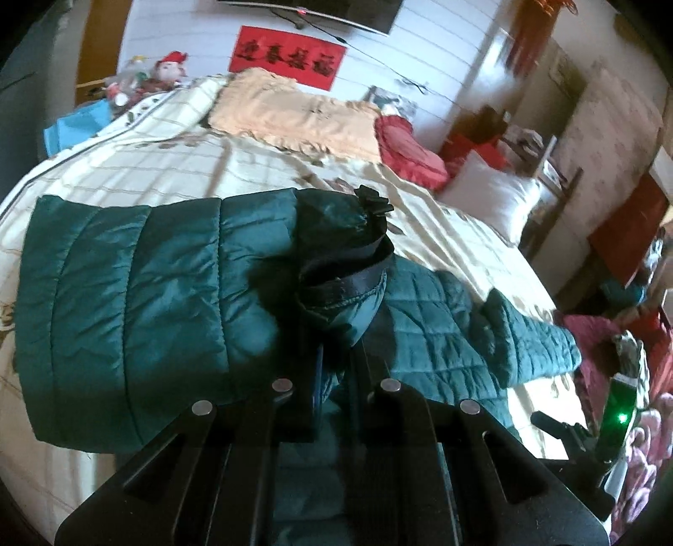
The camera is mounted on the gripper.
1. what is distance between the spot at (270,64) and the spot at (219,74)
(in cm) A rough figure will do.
23 cm
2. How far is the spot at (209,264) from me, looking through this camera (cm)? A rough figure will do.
14 cm
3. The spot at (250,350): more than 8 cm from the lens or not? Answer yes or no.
yes
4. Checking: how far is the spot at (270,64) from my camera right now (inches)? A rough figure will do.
33 in
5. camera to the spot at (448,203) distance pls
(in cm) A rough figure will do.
92 cm
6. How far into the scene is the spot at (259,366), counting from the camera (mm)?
122 mm
